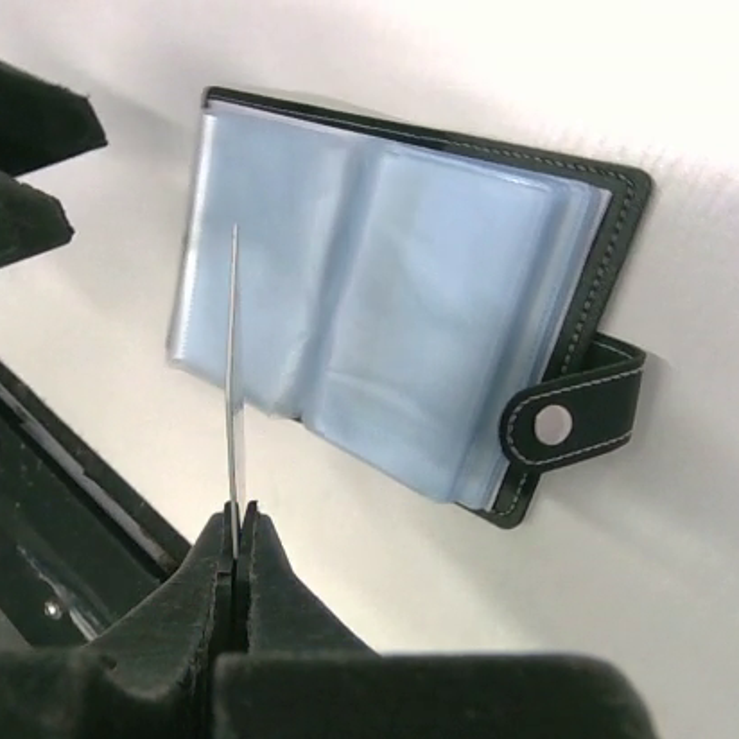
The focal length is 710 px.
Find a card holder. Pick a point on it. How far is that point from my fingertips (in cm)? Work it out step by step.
Where the fingertips would meet: at (243, 527), depth ≈ 14.9 cm
Card holder: at (429, 273), depth ≈ 20.4 cm
Forward = object depth − fingertip depth = 20.4 − 14.9 = 5.5 cm
Right of the fingertips ≈ 5.2 cm
Down from the fingertips ≈ -6.6 cm
Total distance = √(forward² + right² + down²) = √(5.5² + 5.2² + (-6.6)²) = 10.0 cm
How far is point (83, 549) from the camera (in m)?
0.377
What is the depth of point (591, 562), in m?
0.199
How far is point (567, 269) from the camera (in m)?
0.182
